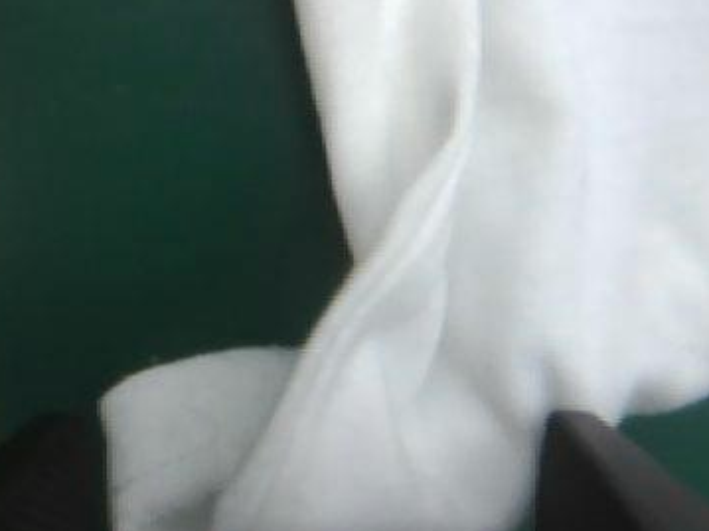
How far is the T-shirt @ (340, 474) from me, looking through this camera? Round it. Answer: 12 centimetres
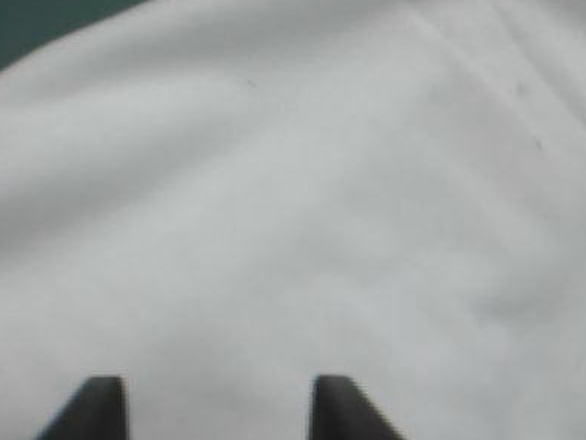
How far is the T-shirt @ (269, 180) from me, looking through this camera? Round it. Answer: 19 centimetres
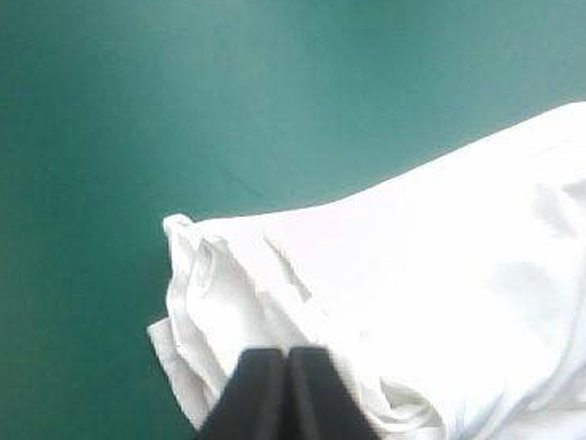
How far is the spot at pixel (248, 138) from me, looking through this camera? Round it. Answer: 49 centimetres
